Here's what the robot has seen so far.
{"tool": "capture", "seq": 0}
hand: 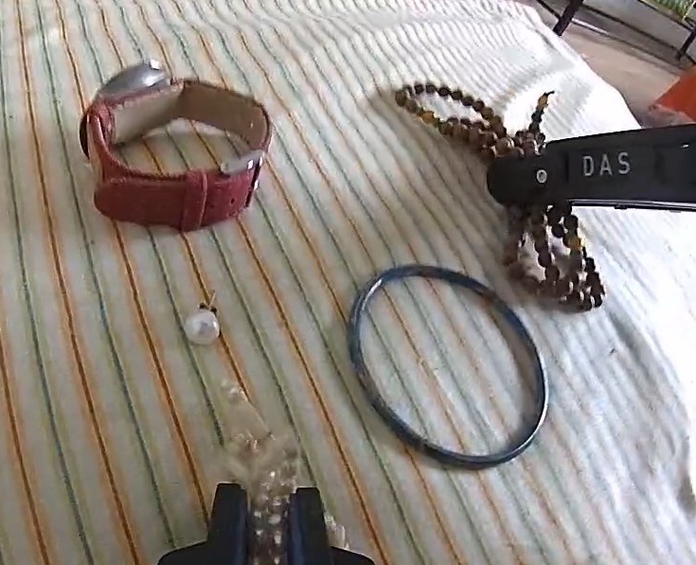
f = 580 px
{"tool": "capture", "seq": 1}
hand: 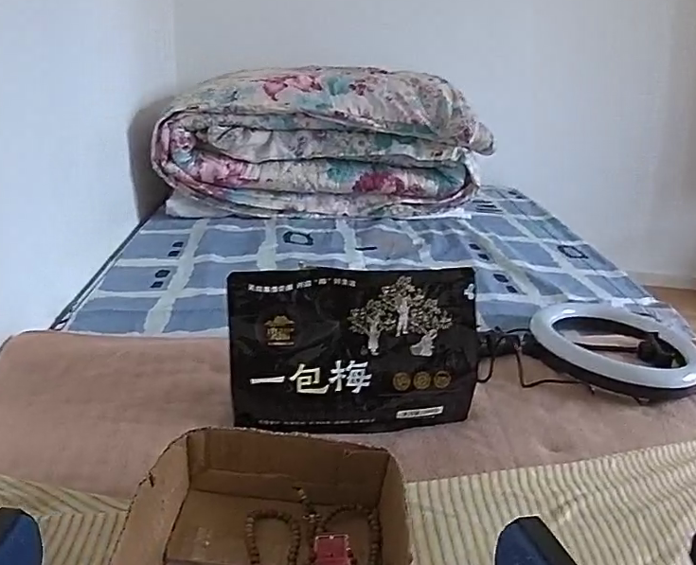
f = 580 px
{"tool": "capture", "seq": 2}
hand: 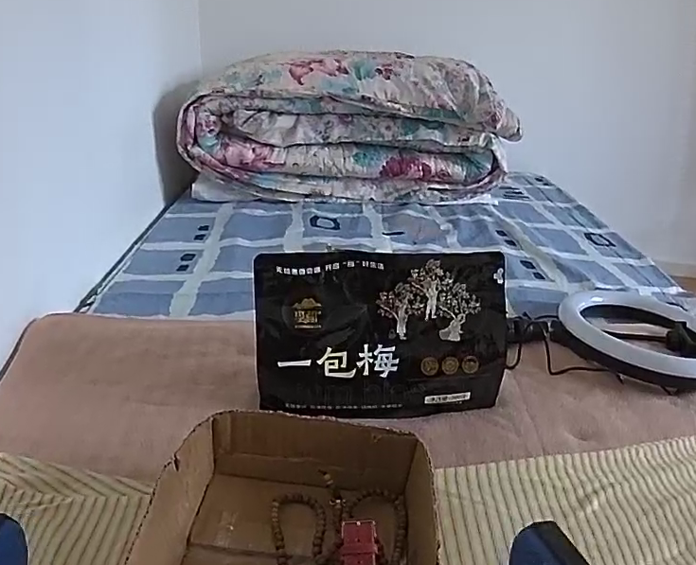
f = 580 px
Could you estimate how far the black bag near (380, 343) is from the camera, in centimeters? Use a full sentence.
The depth of the black bag near (380, 343) is 53.5 centimetres.
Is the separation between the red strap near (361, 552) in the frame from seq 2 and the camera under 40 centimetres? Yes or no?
Yes.
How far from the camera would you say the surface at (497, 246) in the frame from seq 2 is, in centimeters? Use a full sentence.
The z-distance from the camera to the surface at (497, 246) in the frame from seq 2 is 106.6 centimetres.
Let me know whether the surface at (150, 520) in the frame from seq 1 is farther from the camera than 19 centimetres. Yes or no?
Yes.
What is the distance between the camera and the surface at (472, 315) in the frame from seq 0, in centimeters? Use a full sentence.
Looking through the camera, the surface at (472, 315) in the frame from seq 0 is about 19.2 centimetres away.
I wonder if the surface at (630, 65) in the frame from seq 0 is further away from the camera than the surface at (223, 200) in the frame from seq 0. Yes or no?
Yes.
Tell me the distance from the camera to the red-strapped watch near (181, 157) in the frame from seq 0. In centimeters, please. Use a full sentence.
From where the picture was taken, the red-strapped watch near (181, 157) in the frame from seq 0 is about 18.6 centimetres away.
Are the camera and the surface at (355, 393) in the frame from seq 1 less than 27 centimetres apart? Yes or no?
No.
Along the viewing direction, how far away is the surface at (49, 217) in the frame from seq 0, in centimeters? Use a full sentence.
Relative to the camera, the surface at (49, 217) in the frame from seq 0 sits at a depth of 15.2 centimetres.
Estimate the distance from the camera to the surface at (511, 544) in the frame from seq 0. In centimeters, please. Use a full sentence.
Relative to the camera, the surface at (511, 544) in the frame from seq 0 sits at a depth of 14.4 centimetres.
